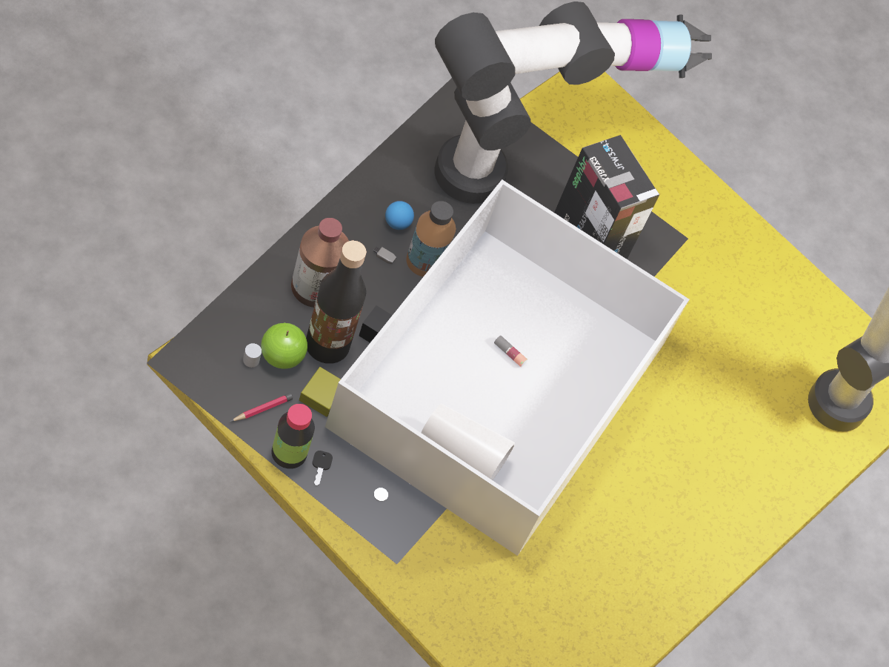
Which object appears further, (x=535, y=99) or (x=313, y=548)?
(x=313, y=548)

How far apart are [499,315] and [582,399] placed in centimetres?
16.4

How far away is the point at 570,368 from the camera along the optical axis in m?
2.675

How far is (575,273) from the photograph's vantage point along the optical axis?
271.5 centimetres

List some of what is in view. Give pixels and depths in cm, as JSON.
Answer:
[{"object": "bottle", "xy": [431, 238], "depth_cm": 263.1}]

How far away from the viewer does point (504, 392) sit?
2.636 m

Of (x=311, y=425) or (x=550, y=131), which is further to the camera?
(x=550, y=131)

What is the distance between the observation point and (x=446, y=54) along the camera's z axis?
99.50 inches

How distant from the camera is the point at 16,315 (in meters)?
3.610

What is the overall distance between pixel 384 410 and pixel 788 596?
142.3 centimetres

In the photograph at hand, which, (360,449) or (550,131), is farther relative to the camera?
(550,131)

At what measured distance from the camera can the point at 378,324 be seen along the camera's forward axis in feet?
8.577

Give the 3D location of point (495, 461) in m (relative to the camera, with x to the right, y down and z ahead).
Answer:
(0.065, 0.163, 2.507)

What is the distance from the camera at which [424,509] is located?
2.528 meters

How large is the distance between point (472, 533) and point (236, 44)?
178.3 centimetres

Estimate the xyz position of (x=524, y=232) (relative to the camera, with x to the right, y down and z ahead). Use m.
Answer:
(0.110, -0.139, 2.714)

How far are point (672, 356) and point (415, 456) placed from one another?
1.447ft

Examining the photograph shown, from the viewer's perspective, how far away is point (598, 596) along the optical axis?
8.247 feet
